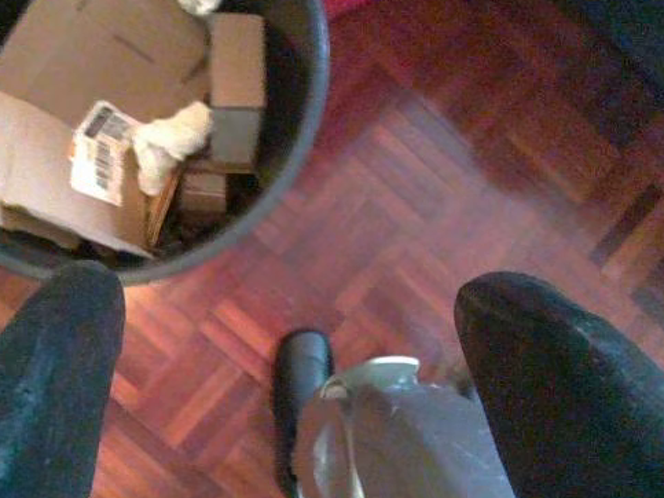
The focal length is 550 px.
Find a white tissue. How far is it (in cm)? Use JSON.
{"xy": [162, 142], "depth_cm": 44.8}
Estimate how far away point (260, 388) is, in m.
0.62
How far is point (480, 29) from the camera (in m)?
0.67
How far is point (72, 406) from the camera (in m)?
0.07
